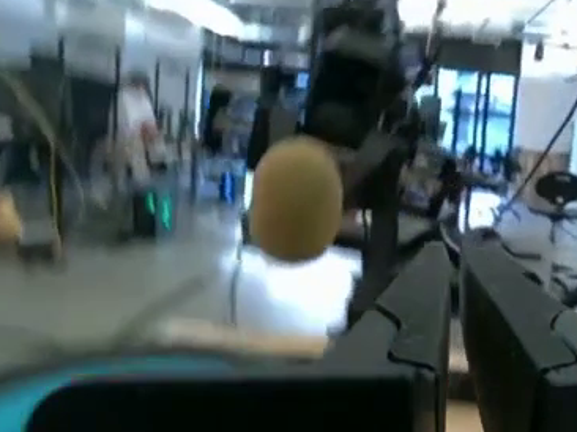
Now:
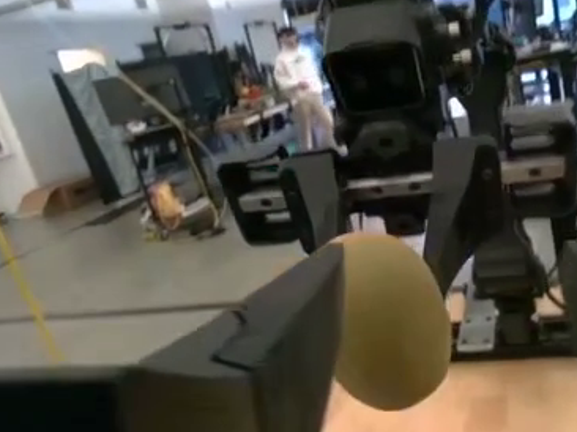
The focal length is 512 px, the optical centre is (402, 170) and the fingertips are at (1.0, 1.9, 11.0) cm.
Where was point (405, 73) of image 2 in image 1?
[369, 84]
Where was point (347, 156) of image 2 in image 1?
[304, 125]
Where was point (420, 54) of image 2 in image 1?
[382, 78]
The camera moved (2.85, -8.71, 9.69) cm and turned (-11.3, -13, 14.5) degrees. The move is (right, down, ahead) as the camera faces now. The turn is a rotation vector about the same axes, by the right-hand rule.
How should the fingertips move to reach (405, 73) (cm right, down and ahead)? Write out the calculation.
In image 1: (369, 84)
Lens distortion: small
With the camera's turn undone = (369, 84) rotated by (11.3, 13, -14.5) degrees = (451, -28)
Disparity in y = -28 - 73 = -101 px
Pixels from centre = -28 - 170 = -198 px
Depth = (focal length * move down - pixels from centre * move ahead) / disparity = (512 * (-8.71) - (-198) * 9.69) / (-101) = (-4459.52 - (-1918.62)) / (-101) = -2540.9 / (-101) = 25.2 cm
Right of the camera = (x - centre x) * depth / focal length = (405 - 402) * 25.2 / 512 = 0.1 cm
Down from the camera = (y - centre y) * depth / focal length = (73 - 170) * 25.2 / 512 = -4.8 cm
From the fingertips = (right, down, depth) - fingertips = (0.1, -4.8, 25.2) - (1.0, 1.9, 11.0) = (-0.9, -6.7, 14.2) cm
Between the fingers? no
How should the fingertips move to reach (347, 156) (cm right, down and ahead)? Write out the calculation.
In image 1: (304, 125)
Lens distortion: small
With the camera's turn undone = (304, 125) rotated by (11.3, 13, -14.5) degrees = (398, 35)
Disparity in y = 35 - 156 = -121 px
Pixels from centre = 35 - 170 = -135 px
Depth = (focal length * move down - pixels from centre * move ahead) / disparity = (512 * (-8.71) - (-135) * 9.69) / (-121) = (-4459.52 - (-1308.15)) / (-121) = -3151.37 / (-121) = 26.0 cm
Right of the camera = (x - centre x) * depth / focal length = (347 - 402) * 26.0 / 512 = -2.8 cm
Down from the camera = (y - centre y) * depth / focal length = (156 - 170) * 26.0 / 512 = -0.7 cm
From the fingertips = (right, down, depth) - fingertips = (-2.8, -0.7, 26.0) - (1.0, 1.9, 11.0) = (-3.8, -2.6, 15.0) cm
Between the fingers? no
